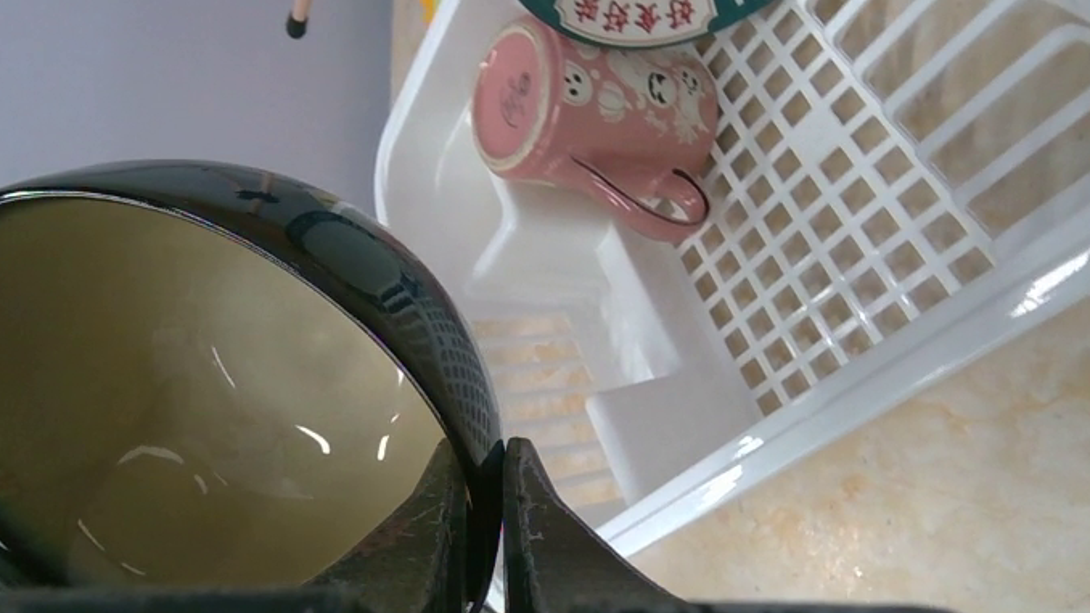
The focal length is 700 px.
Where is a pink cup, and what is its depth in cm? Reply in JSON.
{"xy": [592, 118], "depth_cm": 35.0}
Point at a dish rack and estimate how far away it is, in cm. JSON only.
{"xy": [947, 179], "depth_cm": 29.9}
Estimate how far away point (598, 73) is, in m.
0.349
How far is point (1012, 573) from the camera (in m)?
0.293
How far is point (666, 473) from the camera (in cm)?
35.3
